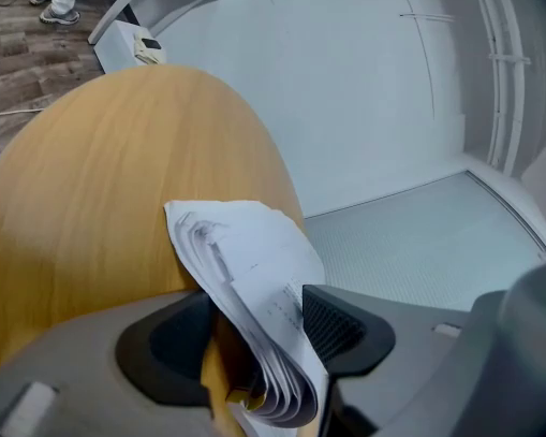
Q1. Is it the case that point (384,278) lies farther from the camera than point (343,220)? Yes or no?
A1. No

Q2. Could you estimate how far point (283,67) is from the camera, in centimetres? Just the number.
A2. 93.2

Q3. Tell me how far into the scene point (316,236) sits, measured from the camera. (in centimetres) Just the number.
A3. 124.9

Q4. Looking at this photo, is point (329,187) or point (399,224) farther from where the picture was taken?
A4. point (329,187)

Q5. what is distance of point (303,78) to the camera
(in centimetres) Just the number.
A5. 98.1

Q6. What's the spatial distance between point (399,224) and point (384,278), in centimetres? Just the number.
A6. 44.3

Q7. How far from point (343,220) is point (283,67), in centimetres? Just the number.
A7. 127.6

